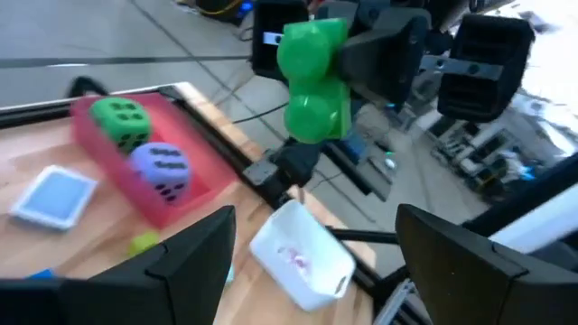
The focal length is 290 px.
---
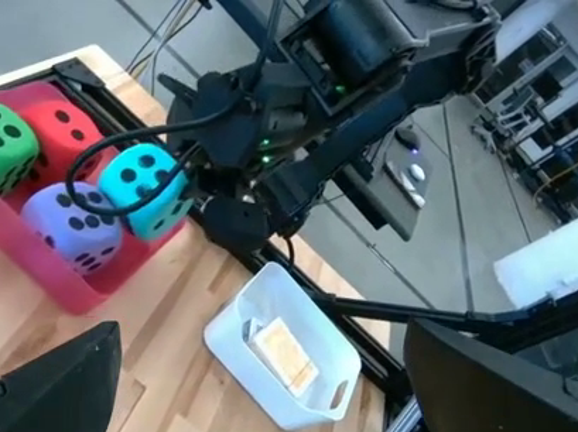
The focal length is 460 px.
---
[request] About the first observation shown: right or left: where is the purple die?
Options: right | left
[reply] left
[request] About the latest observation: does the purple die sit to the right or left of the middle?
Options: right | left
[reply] left
